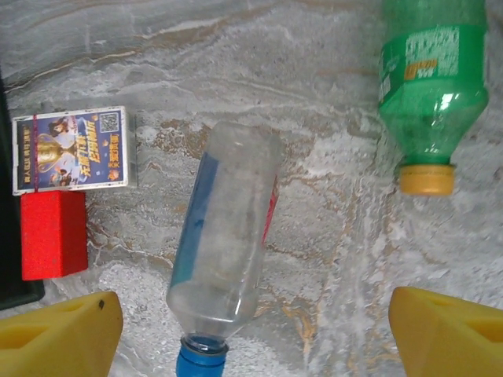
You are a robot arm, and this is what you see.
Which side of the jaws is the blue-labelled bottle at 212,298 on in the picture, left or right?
left
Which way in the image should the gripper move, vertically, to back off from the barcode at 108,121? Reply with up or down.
down
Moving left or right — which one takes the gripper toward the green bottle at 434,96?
right
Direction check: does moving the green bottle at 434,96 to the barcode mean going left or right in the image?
left
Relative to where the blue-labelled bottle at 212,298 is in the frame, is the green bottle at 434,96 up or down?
up
